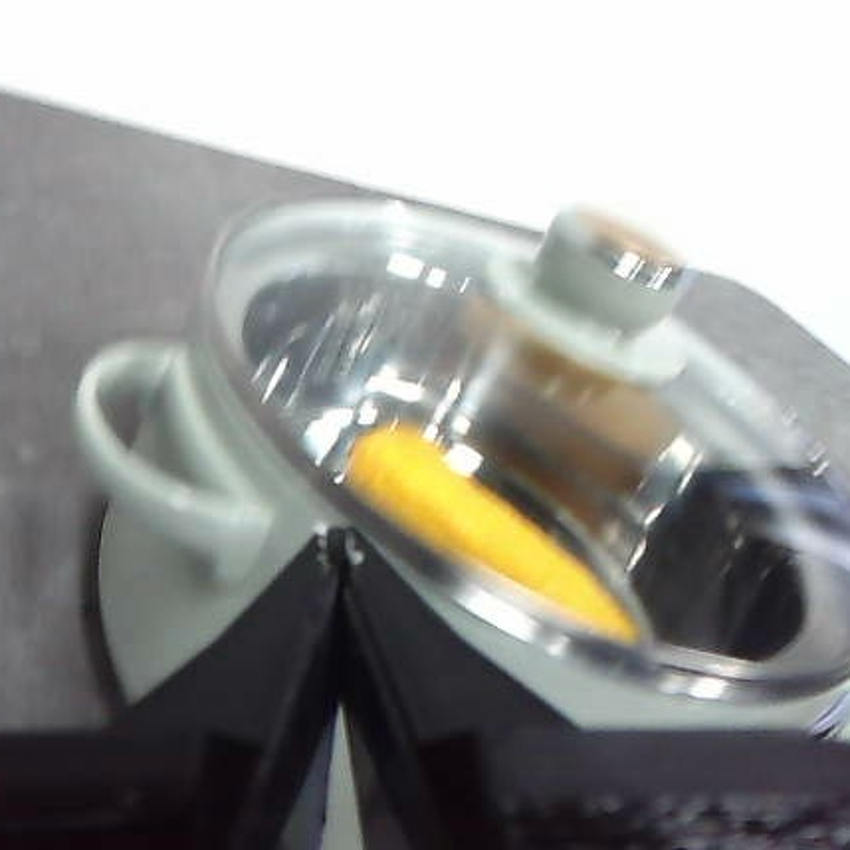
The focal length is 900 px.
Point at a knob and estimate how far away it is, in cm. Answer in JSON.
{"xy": [605, 274], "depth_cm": 26.6}
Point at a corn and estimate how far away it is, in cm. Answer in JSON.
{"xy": [482, 524], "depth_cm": 32.9}
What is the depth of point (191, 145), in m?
0.789
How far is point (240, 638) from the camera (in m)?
0.096
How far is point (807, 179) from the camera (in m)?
1.058
